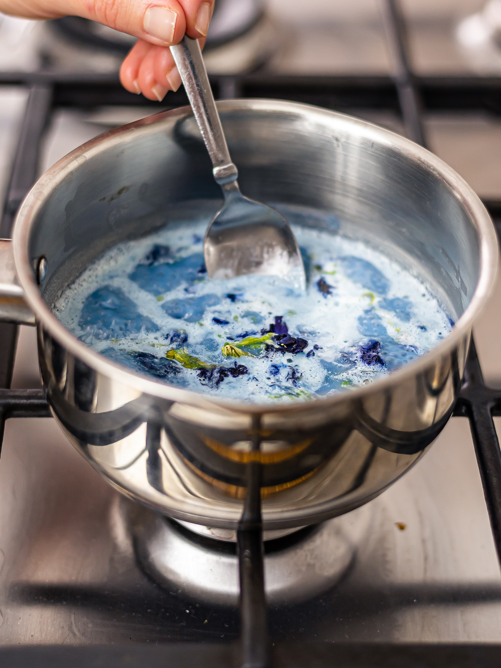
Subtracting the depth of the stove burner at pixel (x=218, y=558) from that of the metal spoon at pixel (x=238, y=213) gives 5.4 cm.
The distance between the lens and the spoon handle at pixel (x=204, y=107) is 35.5 cm.
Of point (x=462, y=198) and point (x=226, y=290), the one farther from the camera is point (x=226, y=290).
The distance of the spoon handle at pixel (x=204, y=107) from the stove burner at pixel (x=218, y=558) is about 15.4 cm.
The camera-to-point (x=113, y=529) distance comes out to 33.8 cm.
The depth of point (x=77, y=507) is 34.2 cm.
